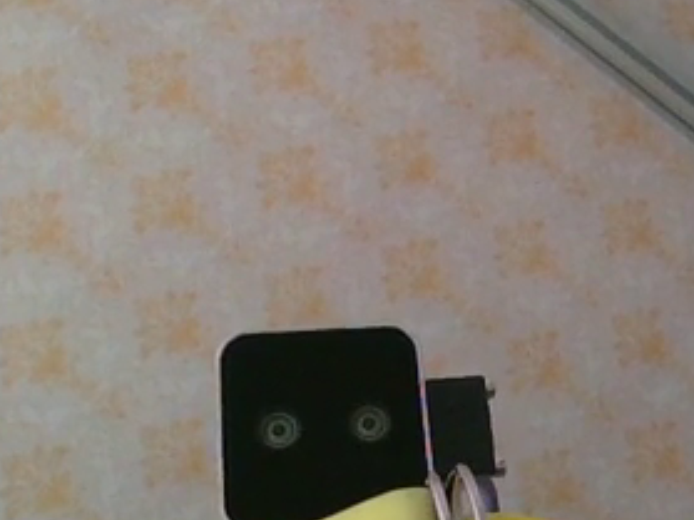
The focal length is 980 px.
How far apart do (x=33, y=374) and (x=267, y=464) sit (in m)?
0.59

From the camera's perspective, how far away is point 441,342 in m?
0.77

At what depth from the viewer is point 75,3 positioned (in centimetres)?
80.2

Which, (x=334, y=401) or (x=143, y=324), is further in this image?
(x=143, y=324)

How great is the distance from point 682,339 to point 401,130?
0.960ft

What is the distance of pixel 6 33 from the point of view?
2.608 feet

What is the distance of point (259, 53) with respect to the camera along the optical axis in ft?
2.64

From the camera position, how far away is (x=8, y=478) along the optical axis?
0.74 meters

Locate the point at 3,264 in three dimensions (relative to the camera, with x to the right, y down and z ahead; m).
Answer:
(-0.244, 0.004, 0.764)

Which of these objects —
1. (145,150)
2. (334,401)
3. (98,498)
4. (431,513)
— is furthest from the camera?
(145,150)

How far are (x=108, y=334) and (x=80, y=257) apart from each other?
2.41 inches

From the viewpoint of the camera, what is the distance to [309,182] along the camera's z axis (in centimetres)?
78.9

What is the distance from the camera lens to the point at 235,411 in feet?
0.68

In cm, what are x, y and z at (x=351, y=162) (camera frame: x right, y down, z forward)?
(0.6, -7.8, 79.4)

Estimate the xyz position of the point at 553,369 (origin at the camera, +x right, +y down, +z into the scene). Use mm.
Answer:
(168, 89, 776)

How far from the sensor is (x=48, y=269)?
766mm

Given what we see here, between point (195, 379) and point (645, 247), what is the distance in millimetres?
377

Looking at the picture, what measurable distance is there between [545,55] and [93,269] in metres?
0.40

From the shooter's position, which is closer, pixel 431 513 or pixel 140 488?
pixel 431 513

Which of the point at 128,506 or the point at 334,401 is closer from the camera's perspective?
the point at 334,401

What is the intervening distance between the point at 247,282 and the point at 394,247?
11.6 cm

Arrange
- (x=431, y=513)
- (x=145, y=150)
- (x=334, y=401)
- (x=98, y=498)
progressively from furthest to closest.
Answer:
(x=145, y=150)
(x=98, y=498)
(x=334, y=401)
(x=431, y=513)

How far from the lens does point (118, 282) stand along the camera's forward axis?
76.7 centimetres
